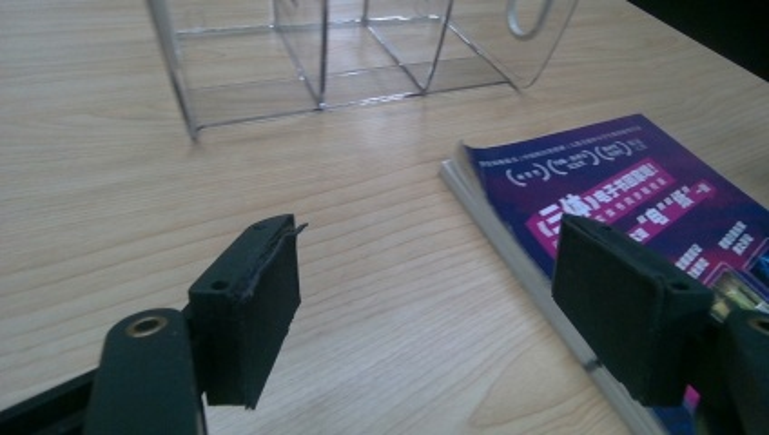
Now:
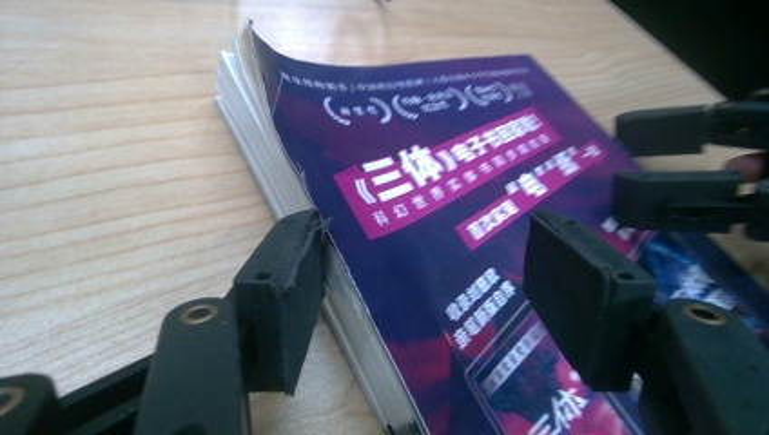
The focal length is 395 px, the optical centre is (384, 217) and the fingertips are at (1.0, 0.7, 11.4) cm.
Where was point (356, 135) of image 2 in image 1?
[531, 192]
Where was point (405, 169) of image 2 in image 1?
[566, 211]
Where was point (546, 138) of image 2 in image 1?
[663, 181]
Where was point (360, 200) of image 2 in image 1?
[543, 235]
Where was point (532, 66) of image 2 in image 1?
[642, 123]
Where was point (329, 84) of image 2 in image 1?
[506, 159]
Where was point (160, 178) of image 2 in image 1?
[433, 231]
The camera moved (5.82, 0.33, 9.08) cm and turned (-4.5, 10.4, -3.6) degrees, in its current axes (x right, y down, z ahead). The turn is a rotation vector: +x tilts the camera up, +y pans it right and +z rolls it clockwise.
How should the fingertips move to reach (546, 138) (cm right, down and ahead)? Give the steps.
Match in image 1: (663, 181)
Lens distortion: small
With the camera's turn undone = (663, 181) rotated by (4.5, -10.4, 3.6) degrees = (571, 169)
Parallax in y = 169 - 138 = 31 px
Pixels from centre = 169 - 217 = -48 px
Depth = (focal length * move down - pixels from centre * move ahead) / parallax = (395 * 0.33 - (-48) * 9.08) / 31 = (130.35 - (-435.84)) / 31 = 566.19 / 31 = 18.3 cm
Right of the camera = (x - centre x) * depth / focal length = (546 - 384) * 18.3 / 395 = 7.5 cm
Down from the camera = (y - centre y) * depth / focal length = (138 - 217) * 18.3 / 395 = -3.7 cm
Offset = (right, down, depth) - fingertips = (7.5, -3.7, 18.3) - (1.0, 0.7, 11.4) = (6.5, -4.4, 6.9) cm
Is that point where the fingertips would close? no
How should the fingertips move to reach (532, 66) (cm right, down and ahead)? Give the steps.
Match in image 1: (642, 123)
Lens distortion: small
With the camera's turn undone = (642, 123) rotated by (4.5, -10.4, 3.6) degrees = (559, 113)
Parallax in y = 113 - 66 = 47 px
Pixels from centre = 113 - 217 = -104 px
Depth = (focal length * move down - pixels from centre * move ahead) / parallax = (395 * 0.33 - (-104) * 9.08) / 47 = (130.35 - (-944.32)) / 47 = 1074.67 / 47 = 22.9 cm
Right of the camera = (x - centre x) * depth / focal length = (532 - 384) * 22.9 / 395 = 8.6 cm
Down from the camera = (y - centre y) * depth / focal length = (66 - 217) * 22.9 / 395 = -8.8 cm
Offset = (right, down, depth) - fingertips = (8.6, -8.8, 22.9) - (1.0, 0.7, 11.4) = (7.6, -9.5, 11.5) cm
Is that point where the fingertips would close? no
